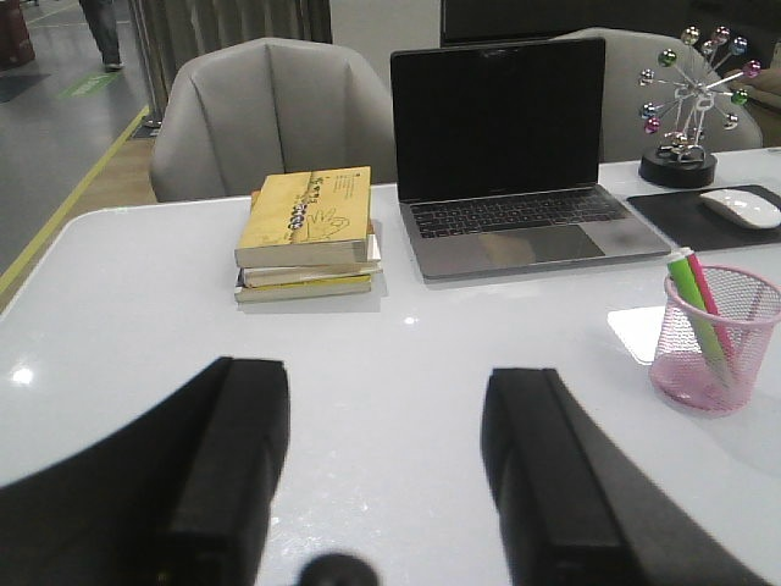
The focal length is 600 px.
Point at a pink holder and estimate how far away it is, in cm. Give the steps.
Position in the image: (712, 377)
Opposite edges: (704, 408), (728, 267)
Size in the image = √((728 − 704)² + (408 − 267)²) = 143 px
Physical size ≈ 12.1 cm
Distance from the camera = focal length × physical size / size in the image = 600 × 12.1 / 143 = 50.8 cm
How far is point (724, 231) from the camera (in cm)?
77.2
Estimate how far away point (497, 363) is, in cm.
56.7
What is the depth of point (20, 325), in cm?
65.5
